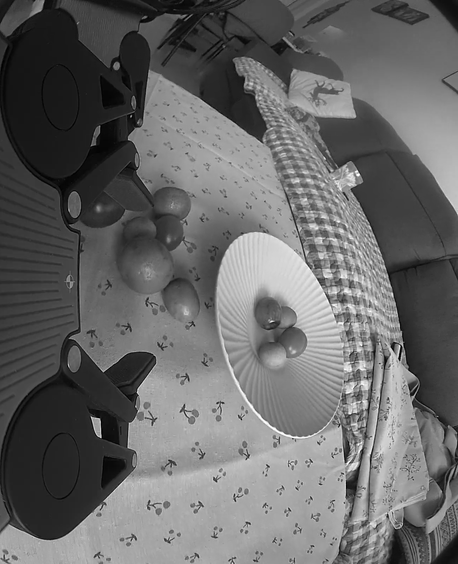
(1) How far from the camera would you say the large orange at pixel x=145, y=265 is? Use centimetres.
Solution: 17.3
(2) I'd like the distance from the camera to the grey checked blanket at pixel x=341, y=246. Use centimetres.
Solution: 43.0
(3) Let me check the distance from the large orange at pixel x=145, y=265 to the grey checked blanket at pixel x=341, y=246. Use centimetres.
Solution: 37.9
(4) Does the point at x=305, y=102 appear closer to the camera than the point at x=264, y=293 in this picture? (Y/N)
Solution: N
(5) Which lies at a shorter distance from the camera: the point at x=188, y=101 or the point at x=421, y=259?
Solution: point at x=188, y=101
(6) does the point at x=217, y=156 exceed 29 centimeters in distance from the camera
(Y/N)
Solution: Y
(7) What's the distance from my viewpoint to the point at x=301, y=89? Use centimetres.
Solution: 108.8
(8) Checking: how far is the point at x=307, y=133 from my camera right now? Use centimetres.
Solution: 85.1
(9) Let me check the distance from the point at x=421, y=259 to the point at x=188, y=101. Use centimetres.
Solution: 89.2
